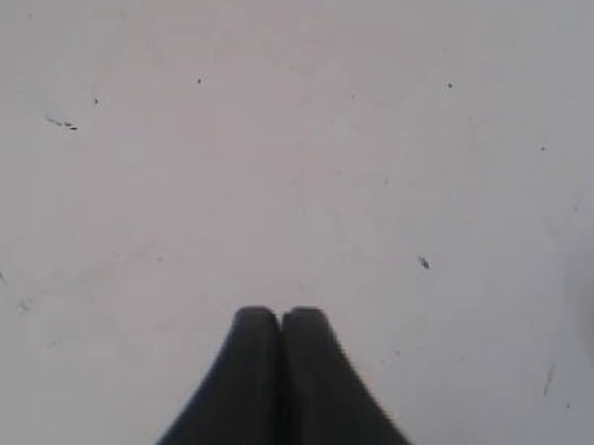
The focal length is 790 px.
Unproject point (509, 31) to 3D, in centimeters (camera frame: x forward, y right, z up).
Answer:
(30.8, 8.2, 7.4)

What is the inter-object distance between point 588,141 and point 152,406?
0.165 meters

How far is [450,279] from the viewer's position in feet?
0.779

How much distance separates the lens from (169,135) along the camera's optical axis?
280 mm

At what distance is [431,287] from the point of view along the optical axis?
0.236m

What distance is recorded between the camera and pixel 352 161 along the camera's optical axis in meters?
0.269

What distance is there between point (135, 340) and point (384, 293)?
73 mm

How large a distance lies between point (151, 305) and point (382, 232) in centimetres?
7.4

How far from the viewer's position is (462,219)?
0.826 ft

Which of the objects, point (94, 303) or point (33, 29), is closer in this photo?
point (94, 303)

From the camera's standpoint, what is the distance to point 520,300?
232 mm

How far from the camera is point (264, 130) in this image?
280mm

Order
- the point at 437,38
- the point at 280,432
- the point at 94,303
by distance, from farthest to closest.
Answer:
1. the point at 437,38
2. the point at 94,303
3. the point at 280,432

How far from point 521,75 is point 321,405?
23.0 cm

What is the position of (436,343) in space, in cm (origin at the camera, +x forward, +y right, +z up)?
(22.4, 3.8, -3.3)

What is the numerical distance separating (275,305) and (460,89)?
112 millimetres

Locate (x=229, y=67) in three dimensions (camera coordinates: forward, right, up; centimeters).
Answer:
(30.3, -2.6, 6.0)

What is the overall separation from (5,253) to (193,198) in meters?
0.061

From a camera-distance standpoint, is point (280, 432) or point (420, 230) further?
point (420, 230)

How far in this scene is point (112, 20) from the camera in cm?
32.6

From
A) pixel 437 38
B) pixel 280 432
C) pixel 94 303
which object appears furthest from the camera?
pixel 437 38

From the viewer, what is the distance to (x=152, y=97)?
294 mm
